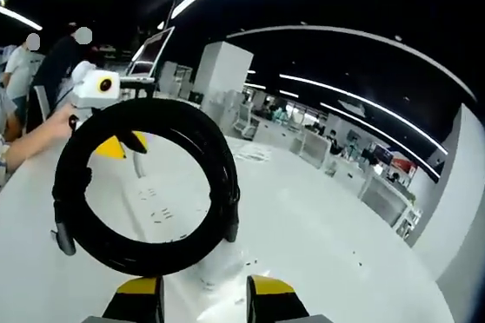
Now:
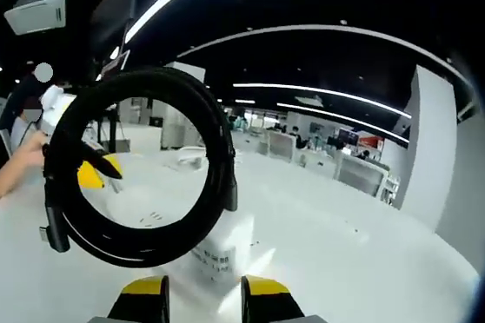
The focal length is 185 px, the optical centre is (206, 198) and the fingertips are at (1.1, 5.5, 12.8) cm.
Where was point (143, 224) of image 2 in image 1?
[153, 219]
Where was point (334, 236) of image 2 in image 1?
[336, 265]
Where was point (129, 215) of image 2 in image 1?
[141, 204]
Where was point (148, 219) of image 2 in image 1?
[158, 214]
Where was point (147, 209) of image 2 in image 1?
[160, 203]
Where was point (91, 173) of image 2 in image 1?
[115, 144]
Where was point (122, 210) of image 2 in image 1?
[136, 197]
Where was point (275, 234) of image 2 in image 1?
[278, 249]
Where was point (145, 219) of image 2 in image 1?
[156, 214]
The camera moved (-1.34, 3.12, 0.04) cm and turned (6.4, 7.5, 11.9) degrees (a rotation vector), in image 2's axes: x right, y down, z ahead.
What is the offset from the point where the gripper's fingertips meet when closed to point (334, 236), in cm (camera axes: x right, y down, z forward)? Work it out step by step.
Same point in image 1: (336, 265)
Lens distortion: large, but it has little effect on this depth
With the camera's turn undone = (336, 265) rotated by (-6.4, -7.5, -11.9) degrees = (319, 257)
Parallax in y = 257 - 236 = 21 px
Pixels from centre = 257 - 198 = 59 px
Depth = (focal length × move down - pixels from centre × move ahead) / parallax = (185 × 3.12 - 59 × 0.04) / 21 = (577.2 - 2.36) / 21 = 574.84 / 21 = 27.4 cm
Right of the camera ≈ 23.4 cm
Down from the camera ≈ 7.0 cm
From the fingertips = (right, down, depth) - fingertips = (23.4, 7.0, 27.4) - (1.1, 5.5, 12.8) = (22.3, 1.5, 14.6) cm
Would closing now pinch that exact spot? no
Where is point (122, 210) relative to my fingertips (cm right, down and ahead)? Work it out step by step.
Same point in image 1: (136, 197)
Lens distortion: small
With the camera's turn undone = (136, 197) rotated by (-6.4, -7.5, -11.9) degrees = (110, 236)
Parallax in y = 236 - 210 = 26 px
Pixels from centre = 236 - 198 = 38 px
Depth = (focal length × move down - pixels from centre × move ahead) / parallax = (185 × 3.12 - 38 × 0.04) / 26 = (577.2 - 1.52) / 26 = 575.68 / 26 = 22.1 cm
Right of the camera ≈ -10.9 cm
Down from the camera ≈ 1.5 cm
From the fingertips = (right, down, depth) - fingertips = (-10.9, 1.5, 22.1) - (1.1, 5.5, 12.8) = (-12.0, -4.0, 9.3) cm
Would closing now pinch that exact spot? no
